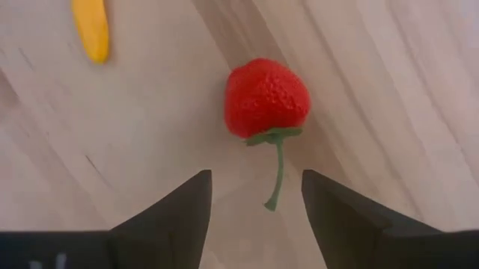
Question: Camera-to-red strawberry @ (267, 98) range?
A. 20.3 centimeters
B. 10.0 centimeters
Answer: B. 10.0 centimeters

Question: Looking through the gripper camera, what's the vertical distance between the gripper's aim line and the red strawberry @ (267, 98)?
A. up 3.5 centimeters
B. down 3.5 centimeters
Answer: A. up 3.5 centimeters

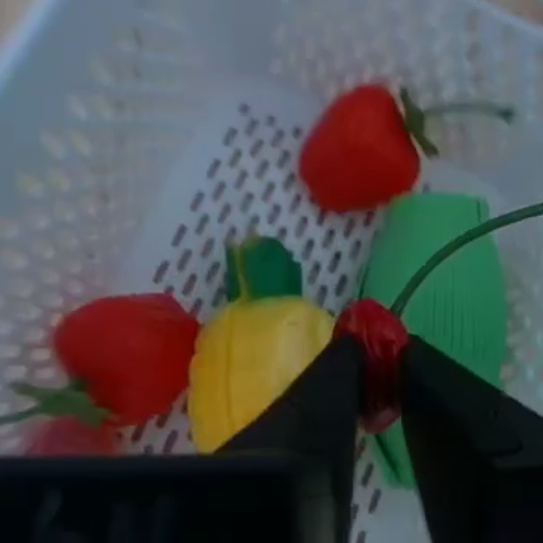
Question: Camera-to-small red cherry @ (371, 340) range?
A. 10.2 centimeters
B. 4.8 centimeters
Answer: A. 10.2 centimeters

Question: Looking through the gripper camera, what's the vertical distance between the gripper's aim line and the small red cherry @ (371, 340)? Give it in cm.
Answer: Up 0.8 centimeters

